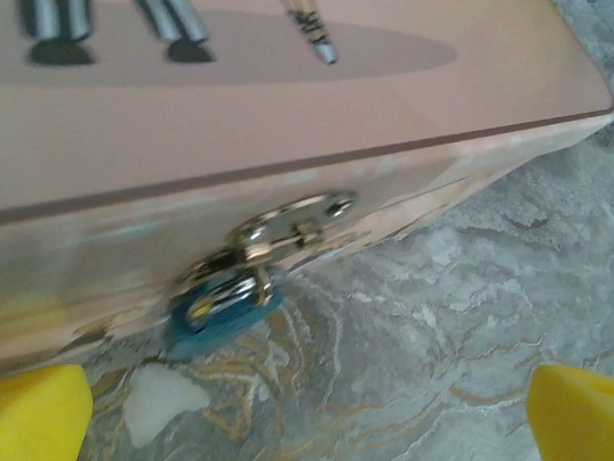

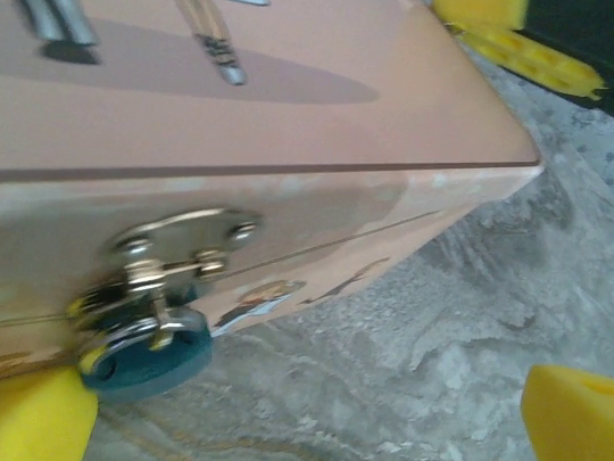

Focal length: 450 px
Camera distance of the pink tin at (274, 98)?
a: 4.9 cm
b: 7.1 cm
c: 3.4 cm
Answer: b
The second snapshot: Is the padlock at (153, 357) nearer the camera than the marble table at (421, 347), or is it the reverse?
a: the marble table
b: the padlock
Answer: b
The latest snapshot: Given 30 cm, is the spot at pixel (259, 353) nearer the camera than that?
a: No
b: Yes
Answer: b
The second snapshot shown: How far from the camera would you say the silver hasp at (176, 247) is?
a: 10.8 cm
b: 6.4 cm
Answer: b
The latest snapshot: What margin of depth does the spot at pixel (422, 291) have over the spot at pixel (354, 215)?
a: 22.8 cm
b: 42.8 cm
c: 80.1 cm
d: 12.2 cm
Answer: d
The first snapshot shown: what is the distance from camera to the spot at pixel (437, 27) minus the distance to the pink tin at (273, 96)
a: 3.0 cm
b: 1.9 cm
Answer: a
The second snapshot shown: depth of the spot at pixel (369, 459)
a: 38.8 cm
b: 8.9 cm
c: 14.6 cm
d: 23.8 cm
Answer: c
